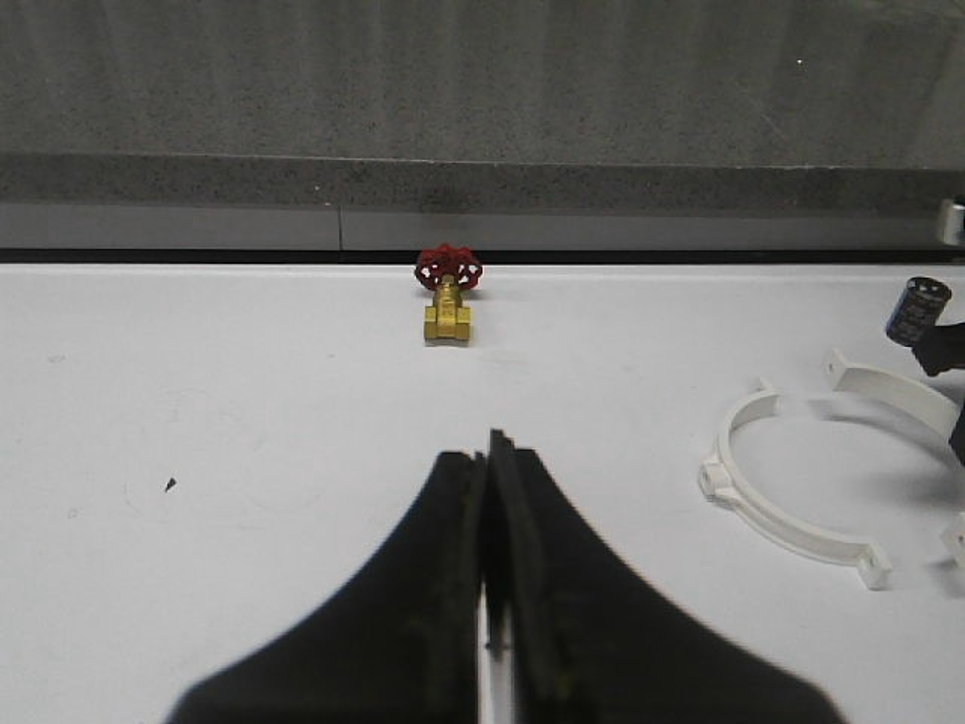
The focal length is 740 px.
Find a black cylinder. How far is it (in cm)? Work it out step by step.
Pixel: (917, 306)
Edge pixels: (901, 344), (933, 280)
Size in the image = √((933 - 901)² + (344 - 280)²) = 72 px
Actual size ≈ 5.2 cm
Distance = focal length × actual size / size in the image = 740 × 5.2 / 72 = 53.4 cm
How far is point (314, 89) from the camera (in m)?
0.64
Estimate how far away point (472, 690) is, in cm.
6.0
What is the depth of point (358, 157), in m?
0.56
